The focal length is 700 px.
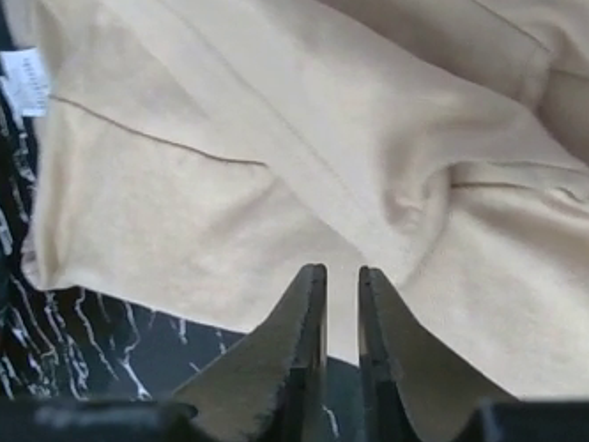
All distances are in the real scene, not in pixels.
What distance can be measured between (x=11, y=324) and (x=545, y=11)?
0.385m

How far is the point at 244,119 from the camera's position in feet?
0.772

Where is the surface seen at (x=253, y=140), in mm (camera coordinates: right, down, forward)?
(-14, -28, 237)

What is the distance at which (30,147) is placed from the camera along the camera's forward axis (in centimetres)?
35.2

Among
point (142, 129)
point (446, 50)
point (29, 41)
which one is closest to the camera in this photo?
point (446, 50)

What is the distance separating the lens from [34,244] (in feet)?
1.056

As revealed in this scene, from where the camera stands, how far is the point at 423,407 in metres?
0.075

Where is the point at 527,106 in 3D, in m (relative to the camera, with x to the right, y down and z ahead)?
(0.062, -0.030, 0.178)

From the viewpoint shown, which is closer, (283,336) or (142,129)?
(283,336)

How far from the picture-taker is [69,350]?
41.2 cm

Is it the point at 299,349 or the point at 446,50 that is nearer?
the point at 299,349

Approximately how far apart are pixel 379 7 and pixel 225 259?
4.52 inches

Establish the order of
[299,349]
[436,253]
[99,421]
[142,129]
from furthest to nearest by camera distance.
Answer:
[142,129]
[436,253]
[299,349]
[99,421]

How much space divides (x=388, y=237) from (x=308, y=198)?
3.4 cm

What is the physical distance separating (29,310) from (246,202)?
229mm

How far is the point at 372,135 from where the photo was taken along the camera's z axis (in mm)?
191

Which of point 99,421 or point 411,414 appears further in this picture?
point 411,414

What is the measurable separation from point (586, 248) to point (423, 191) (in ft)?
0.155

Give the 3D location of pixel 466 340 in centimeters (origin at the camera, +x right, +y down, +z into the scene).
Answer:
(5.4, 3.7, 21.6)

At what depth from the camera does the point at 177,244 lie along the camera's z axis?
27.6cm

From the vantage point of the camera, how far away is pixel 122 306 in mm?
356

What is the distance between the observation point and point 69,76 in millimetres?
271

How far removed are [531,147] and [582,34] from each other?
30mm
